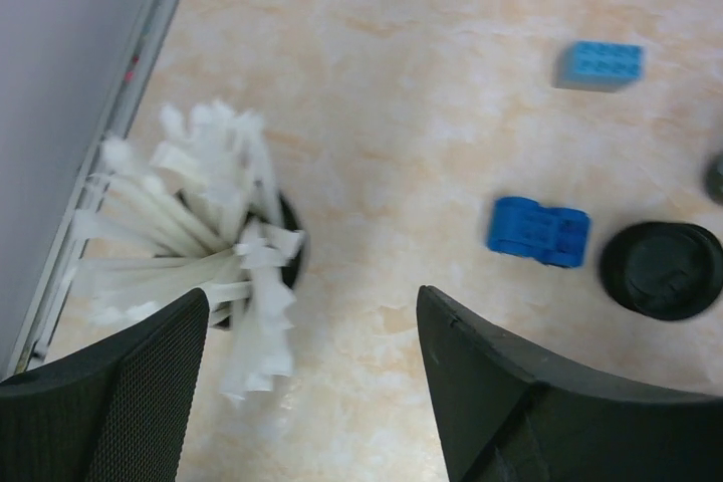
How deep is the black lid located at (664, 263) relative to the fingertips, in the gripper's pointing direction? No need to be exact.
About 16 centimetres

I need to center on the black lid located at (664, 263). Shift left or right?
Right

